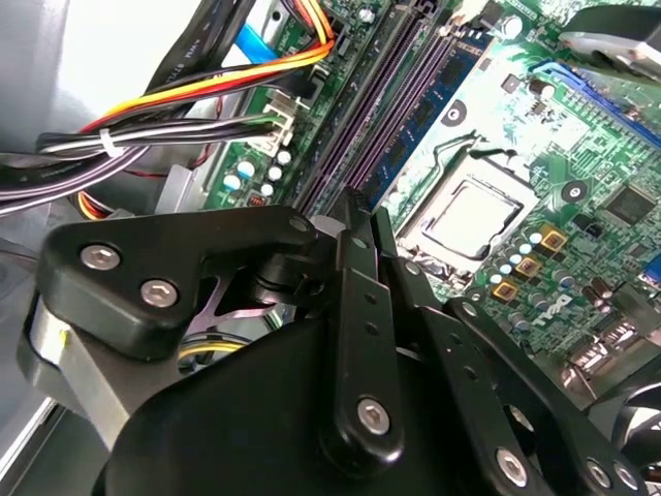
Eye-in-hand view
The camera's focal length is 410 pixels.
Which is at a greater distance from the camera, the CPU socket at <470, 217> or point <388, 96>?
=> The CPU socket at <470, 217>, I'd say.
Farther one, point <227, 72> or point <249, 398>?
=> Point <227, 72>, I'd say.
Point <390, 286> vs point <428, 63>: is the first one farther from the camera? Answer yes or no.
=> No.
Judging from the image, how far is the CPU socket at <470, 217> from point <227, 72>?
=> Roughly 13.1 cm in a straight line.
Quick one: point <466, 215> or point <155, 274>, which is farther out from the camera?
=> It's point <466, 215>.
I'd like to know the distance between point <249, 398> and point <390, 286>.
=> ~6.7 cm
